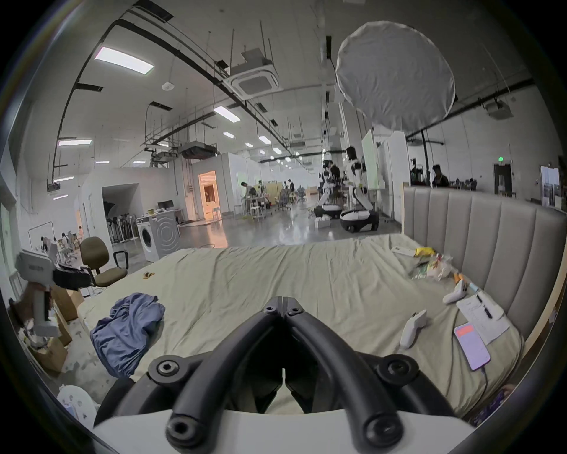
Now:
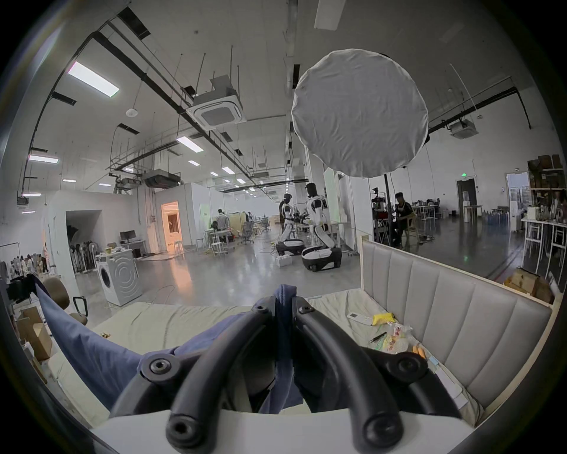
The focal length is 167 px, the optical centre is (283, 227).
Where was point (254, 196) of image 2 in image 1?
[289, 167]
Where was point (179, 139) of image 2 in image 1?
[216, 109]
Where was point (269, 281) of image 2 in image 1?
[308, 240]
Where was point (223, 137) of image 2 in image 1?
[259, 107]
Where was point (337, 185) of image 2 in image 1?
[375, 153]
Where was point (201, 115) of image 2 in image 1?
[238, 84]
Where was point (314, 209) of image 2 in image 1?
[354, 171]
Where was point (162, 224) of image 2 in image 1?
[200, 193]
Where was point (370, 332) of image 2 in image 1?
[413, 261]
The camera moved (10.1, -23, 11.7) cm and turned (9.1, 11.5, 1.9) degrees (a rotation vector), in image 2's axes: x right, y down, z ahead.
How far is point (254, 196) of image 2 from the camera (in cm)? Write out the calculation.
In image 1: (289, 167)
Lens distortion: small
Corrected for the turn = (289, 167) rotated by (-9.1, -11.5, -1.9) degrees = (254, 195)
Disparity in y = 195 - 196 = -1 px, too small to triangulate
Depth by eye ≈ 771.3 cm
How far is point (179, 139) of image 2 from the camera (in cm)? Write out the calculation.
In image 1: (216, 109)
Lens distortion: too large to triangulate
Depth by eye ≈ 349.9 cm
